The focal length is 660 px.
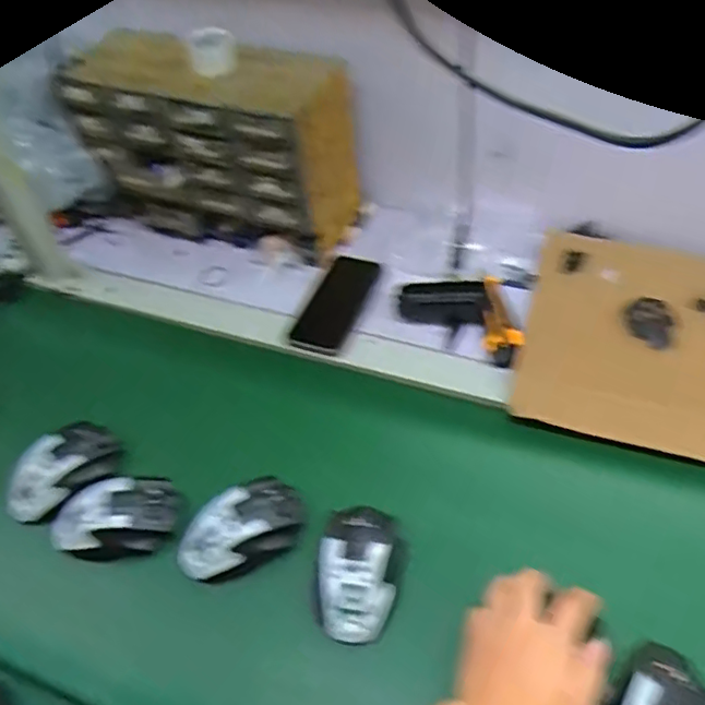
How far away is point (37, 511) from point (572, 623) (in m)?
0.542

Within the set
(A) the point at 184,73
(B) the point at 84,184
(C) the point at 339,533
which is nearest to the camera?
(C) the point at 339,533

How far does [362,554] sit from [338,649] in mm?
246

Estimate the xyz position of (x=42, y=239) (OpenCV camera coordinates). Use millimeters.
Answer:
(-409, -149, 871)

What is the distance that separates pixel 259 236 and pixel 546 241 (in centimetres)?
36.6

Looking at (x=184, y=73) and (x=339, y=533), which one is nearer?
(x=339, y=533)

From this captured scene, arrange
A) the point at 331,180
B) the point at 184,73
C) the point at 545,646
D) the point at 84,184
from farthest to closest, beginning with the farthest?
the point at 84,184, the point at 331,180, the point at 184,73, the point at 545,646

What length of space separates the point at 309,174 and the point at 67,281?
408 mm

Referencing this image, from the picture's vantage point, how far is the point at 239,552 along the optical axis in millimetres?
604

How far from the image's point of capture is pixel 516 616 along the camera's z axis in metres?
0.492

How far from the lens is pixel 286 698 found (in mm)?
746

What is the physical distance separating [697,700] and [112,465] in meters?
0.582

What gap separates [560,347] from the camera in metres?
0.719

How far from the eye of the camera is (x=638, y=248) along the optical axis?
0.783 m

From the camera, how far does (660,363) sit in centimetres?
73.0

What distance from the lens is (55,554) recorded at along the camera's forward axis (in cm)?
66.8

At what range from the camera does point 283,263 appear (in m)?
0.876

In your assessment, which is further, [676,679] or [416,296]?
[416,296]

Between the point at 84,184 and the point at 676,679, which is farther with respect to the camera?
the point at 84,184

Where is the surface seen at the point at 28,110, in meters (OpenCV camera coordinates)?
(-0.405, -0.302, 0.826)

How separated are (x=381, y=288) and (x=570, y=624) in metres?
0.460

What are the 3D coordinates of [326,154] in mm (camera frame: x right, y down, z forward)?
(-30, -233, 778)

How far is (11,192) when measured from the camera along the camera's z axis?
0.823m
